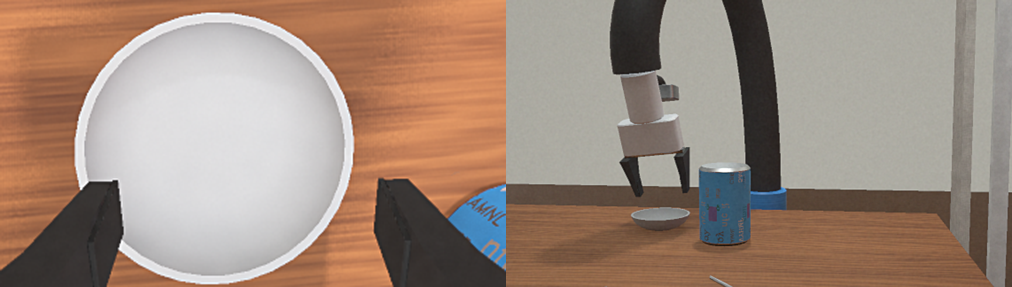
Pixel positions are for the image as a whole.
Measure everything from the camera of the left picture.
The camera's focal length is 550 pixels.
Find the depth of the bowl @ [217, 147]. 7.9 inches
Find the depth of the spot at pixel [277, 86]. 7.7 inches
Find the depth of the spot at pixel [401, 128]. 8.3 inches
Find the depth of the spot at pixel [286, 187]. 8.0 inches
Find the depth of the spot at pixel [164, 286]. 8.5 inches
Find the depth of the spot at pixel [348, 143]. 7.3 inches
